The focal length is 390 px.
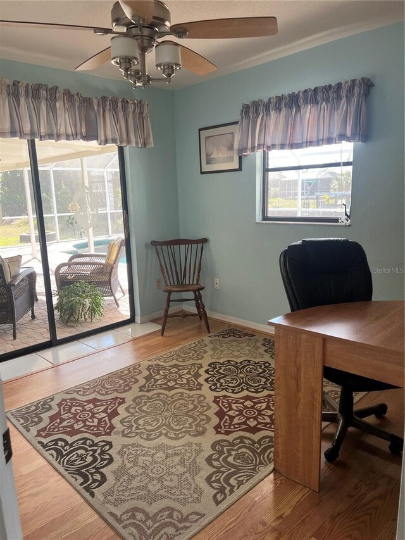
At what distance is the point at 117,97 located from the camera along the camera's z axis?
3721 millimetres

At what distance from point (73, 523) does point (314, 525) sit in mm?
1038

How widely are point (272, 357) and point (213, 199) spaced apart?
1.78 metres

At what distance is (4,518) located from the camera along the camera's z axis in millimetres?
626

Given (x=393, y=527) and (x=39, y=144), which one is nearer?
(x=393, y=527)

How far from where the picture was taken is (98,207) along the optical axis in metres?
3.88

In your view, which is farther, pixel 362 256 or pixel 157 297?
pixel 157 297

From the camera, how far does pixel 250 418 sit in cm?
240

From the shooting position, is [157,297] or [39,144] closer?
[39,144]

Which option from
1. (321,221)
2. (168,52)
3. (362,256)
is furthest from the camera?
(321,221)

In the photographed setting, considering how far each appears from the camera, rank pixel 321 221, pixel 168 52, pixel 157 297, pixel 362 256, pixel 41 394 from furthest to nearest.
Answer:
pixel 157 297 > pixel 321 221 > pixel 41 394 > pixel 362 256 > pixel 168 52

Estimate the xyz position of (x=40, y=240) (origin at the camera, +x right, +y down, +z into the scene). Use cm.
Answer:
(-145, -26, 347)

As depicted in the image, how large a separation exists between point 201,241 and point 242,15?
2.16 metres

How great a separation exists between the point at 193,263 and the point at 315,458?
9.55ft

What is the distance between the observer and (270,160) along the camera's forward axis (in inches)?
143

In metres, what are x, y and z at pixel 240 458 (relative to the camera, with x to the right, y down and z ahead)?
(0.20, 1.00, 2.05)

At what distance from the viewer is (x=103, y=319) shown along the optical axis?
13.7ft

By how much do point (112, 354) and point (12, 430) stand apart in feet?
3.76

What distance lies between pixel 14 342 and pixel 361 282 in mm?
2989

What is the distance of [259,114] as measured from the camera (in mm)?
3432

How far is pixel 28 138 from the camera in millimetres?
3141

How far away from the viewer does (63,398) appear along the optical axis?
2.72 m

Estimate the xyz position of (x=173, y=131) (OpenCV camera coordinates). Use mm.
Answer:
(-330, -1548, 4336)
